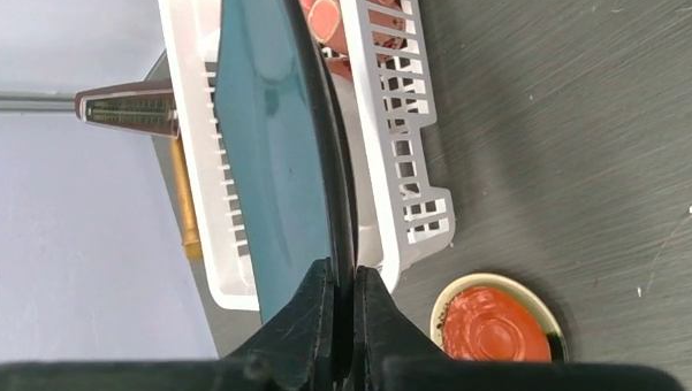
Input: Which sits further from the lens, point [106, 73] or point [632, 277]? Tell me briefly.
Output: Probably point [106, 73].
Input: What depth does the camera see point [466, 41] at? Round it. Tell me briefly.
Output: 50 centimetres.
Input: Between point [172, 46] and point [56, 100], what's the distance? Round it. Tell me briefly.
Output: Close to 50 centimetres.
